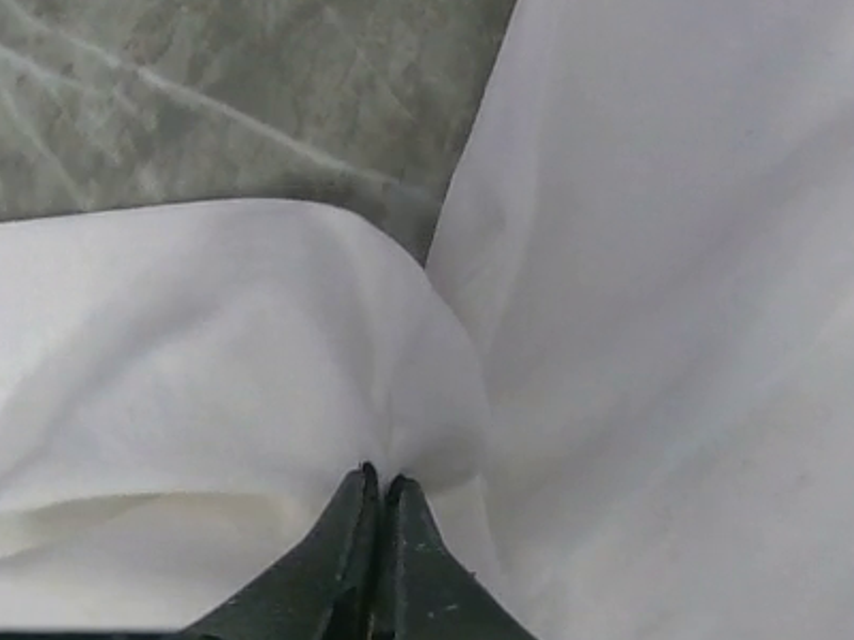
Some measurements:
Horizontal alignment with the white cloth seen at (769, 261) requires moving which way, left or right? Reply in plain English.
In the photo, the white cloth seen at (769, 261) is found to the right of the gripper.
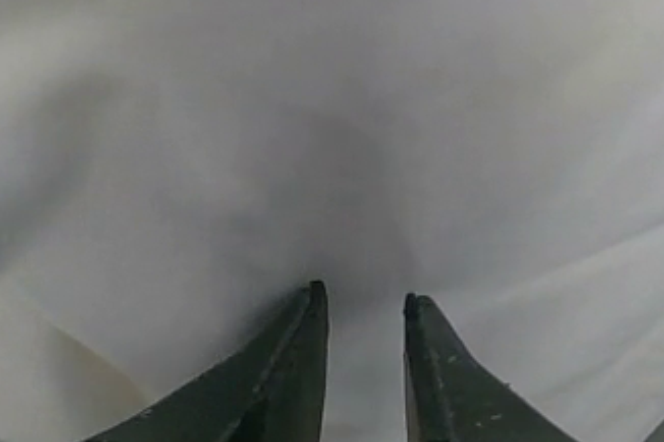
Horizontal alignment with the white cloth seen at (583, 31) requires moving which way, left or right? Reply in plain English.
In the photo, the white cloth seen at (583, 31) is found to the right of the gripper.
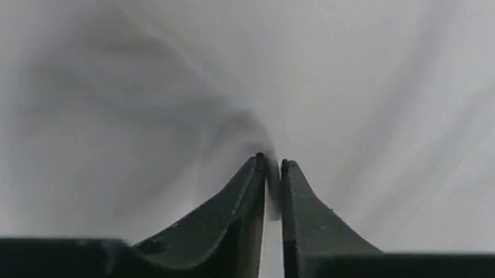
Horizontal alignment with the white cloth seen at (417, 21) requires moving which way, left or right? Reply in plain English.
In the photo, the white cloth seen at (417, 21) is found to the right of the gripper.
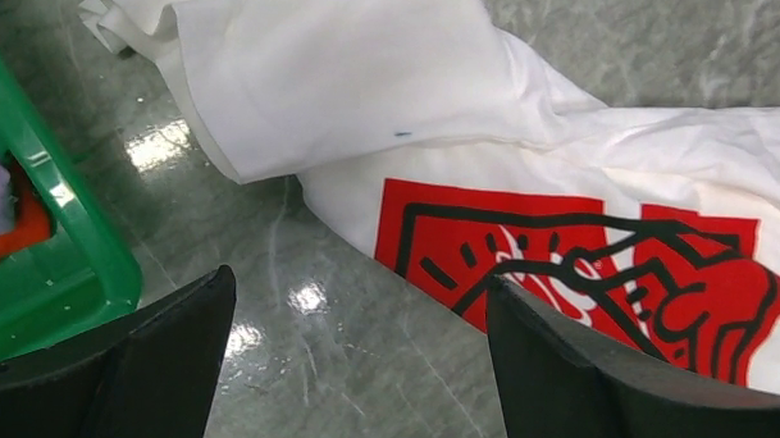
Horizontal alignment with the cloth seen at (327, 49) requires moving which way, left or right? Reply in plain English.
In the photo, the cloth seen at (327, 49) is found to the left of the gripper.
